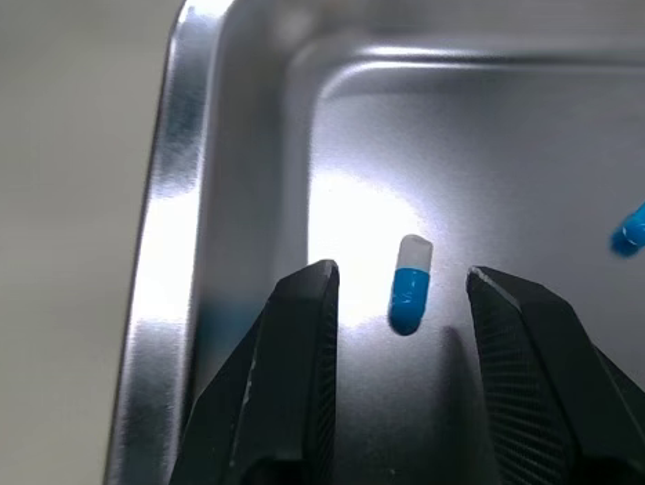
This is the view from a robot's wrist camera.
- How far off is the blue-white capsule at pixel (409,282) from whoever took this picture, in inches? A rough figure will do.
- 5 inches.
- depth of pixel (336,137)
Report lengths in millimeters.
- 139 millimeters.
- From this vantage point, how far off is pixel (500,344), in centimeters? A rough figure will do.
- 8 centimeters.
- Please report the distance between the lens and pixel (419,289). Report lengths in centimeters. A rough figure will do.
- 12 centimeters.
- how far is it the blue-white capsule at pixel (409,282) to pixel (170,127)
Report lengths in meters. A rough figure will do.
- 0.06 meters.
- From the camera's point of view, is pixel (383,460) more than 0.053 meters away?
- Yes.
